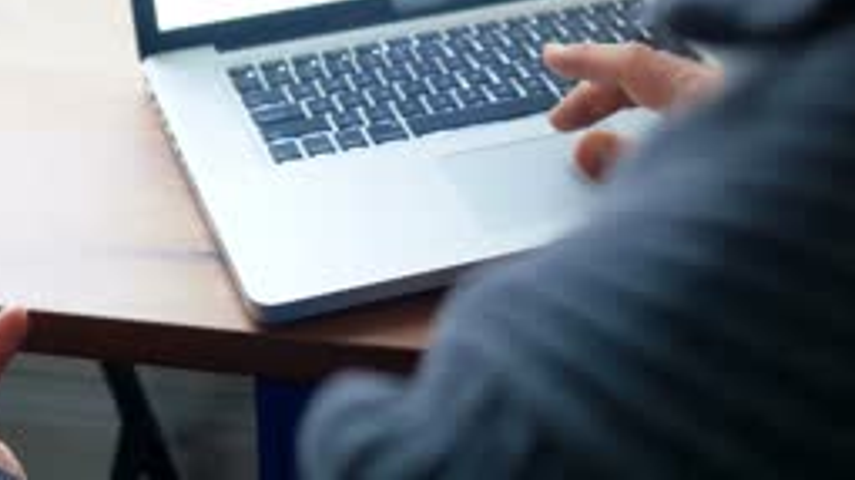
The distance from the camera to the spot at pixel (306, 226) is 1.30 meters.
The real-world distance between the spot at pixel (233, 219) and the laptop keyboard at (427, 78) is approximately 0.16 meters.
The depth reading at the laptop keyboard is 1.41 meters.
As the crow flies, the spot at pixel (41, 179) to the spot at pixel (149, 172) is 0.05 meters.
